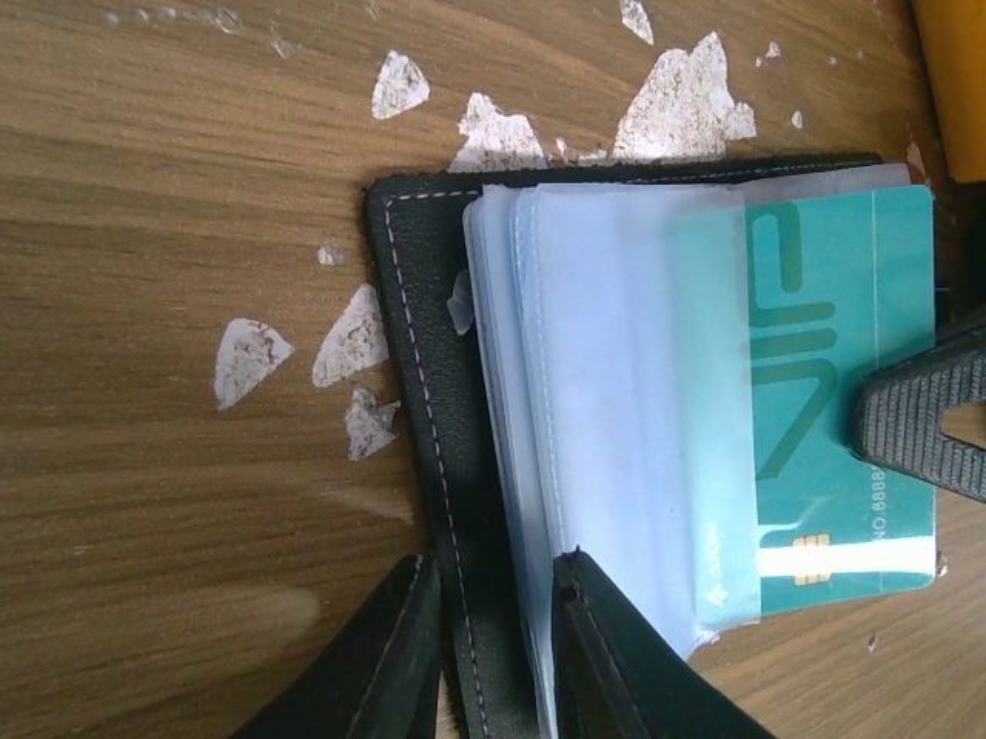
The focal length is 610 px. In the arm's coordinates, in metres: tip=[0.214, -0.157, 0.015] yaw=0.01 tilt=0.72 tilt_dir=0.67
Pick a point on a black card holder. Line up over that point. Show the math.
Black card holder: pixel (412, 208)
Where the gripper would land: (474, 581)
Error right in the image ≈ -0.011 m
Error up in the image ≈ 0.059 m
Image right, in the arm's axes = (cos(yaw), sin(yaw)) = (cos(0.01), sin(0.01)) = (1.000, 0.010)
Image up, in the arm's axes = (-sin(yaw), cos(yaw)) = (-0.010, 1.000)
Move = error right · image right + error up · image up = -0.011 · (1.000, 0.010) + 0.059 · (-0.010, 1.000) = (-0.012, 0.059) m
New position = tip + move = (0.214, -0.157) + (-0.012, 0.059) = (0.202, -0.098) m
Length of the move = √((-0.012)² + 0.059²) = 0.060 m
Lined up before the move (within 0.02 m)? 0.060 ≥ 0.02, so no
